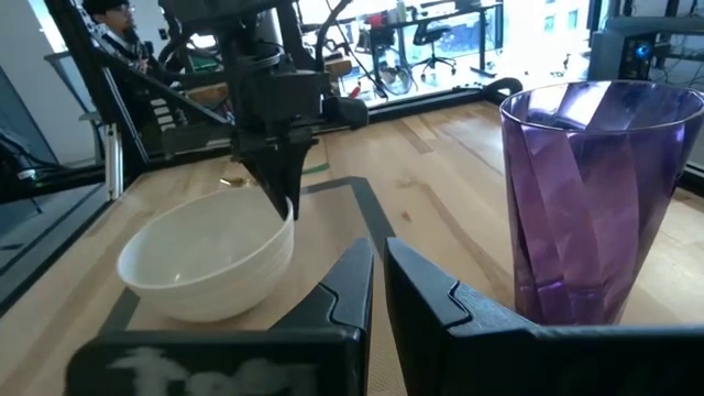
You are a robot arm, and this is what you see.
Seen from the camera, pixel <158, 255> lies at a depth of 33.0 cm.
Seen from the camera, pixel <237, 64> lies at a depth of 29.1 cm.
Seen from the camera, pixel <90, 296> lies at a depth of 37.8 cm.
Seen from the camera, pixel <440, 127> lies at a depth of 65.1 cm.
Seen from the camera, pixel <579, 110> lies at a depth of 21.6 cm.
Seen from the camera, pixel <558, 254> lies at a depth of 19.7 cm.
